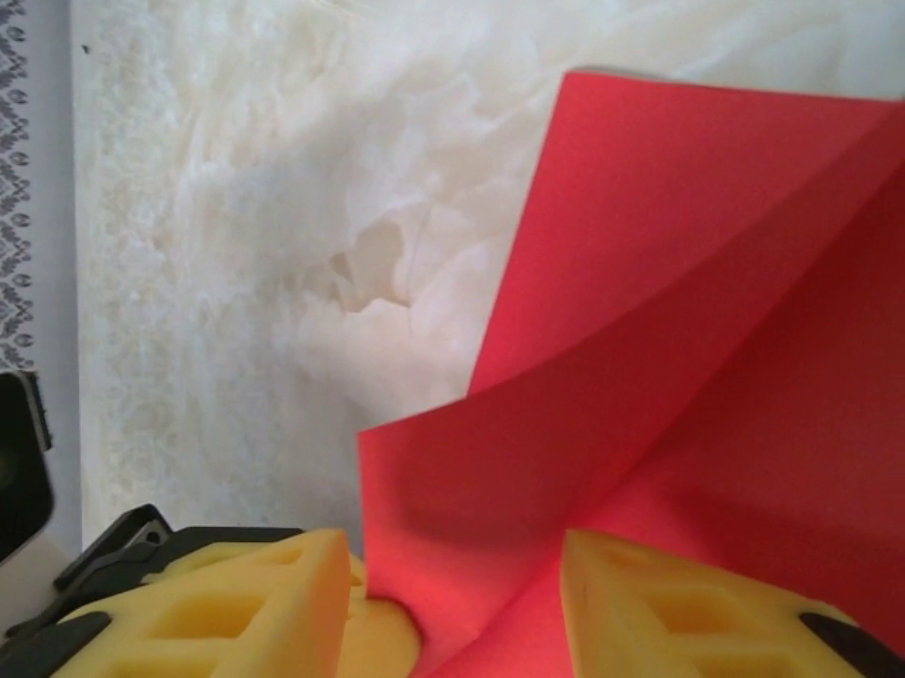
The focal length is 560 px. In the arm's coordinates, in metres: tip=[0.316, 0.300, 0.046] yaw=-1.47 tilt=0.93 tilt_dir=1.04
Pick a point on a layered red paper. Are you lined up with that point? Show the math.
Layered red paper: pixel (689, 382)
Going straight down, the gripper lands at: (563, 520)
Offset right in the image: about 0.026 m
Offset up in the image: about 0.029 m
Image right, in the arm's axes = (cos(yaw), sin(yaw)) = (cos(-1.47), sin(-1.47)) = (0.101, -0.995)
Image up, in the arm's axes = (-sin(yaw), cos(yaw)) = (0.995, 0.101)
Move = offset right * image right + offset up * image up = 0.026 * (0.101, -0.995) + 0.029 * (0.995, 0.101) = (0.031, -0.023) m
New position = tip + move = (0.316, 0.300) + (0.031, -0.023) = (0.347, 0.277) m
Distance to move = sqrt(0.031^2 + (-0.023)^2) = 0.039 m
Lined up (within 0.02 m)? 0.039 >= 0.02, so no
